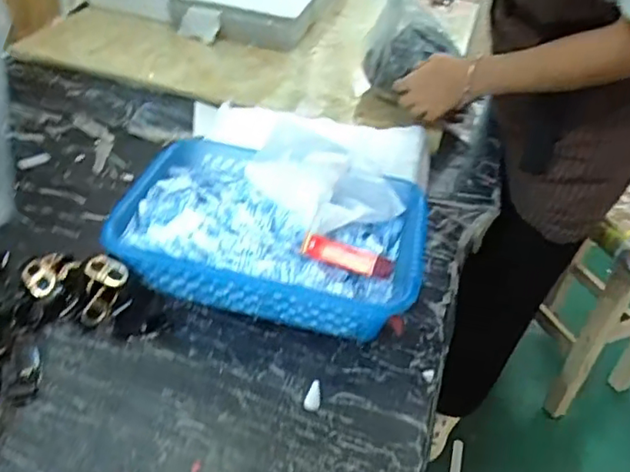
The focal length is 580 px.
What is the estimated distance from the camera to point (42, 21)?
4.221ft

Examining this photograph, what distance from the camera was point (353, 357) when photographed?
607 millimetres

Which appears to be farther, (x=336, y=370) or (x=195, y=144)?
(x=195, y=144)

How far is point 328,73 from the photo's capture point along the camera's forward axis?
1093 millimetres

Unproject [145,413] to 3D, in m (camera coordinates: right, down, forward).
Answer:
(-0.157, 0.165, 0.528)

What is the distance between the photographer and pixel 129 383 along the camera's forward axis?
0.551m

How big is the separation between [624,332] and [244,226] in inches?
43.56

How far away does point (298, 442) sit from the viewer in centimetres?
52.3

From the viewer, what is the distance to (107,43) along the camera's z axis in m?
1.161

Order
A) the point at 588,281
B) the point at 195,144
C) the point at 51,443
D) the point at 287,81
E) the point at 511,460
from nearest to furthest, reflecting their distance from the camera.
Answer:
the point at 51,443, the point at 195,144, the point at 287,81, the point at 511,460, the point at 588,281

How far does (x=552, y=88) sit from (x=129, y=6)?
3.057 ft

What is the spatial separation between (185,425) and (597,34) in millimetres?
606

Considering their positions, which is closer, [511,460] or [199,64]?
[199,64]

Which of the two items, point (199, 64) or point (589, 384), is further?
point (589, 384)

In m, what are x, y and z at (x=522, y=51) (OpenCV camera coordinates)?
(0.249, -0.222, 0.715)

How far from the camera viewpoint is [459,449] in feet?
4.393

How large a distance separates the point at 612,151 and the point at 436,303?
0.331 m

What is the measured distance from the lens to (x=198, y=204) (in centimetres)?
66.2

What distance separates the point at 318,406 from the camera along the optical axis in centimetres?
55.2

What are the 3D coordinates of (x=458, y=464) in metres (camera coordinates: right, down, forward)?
(0.320, 0.511, 1.317)

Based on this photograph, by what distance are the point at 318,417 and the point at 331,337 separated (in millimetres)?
95

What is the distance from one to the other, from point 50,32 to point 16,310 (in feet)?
2.605

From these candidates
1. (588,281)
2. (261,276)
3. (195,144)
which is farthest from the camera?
(588,281)
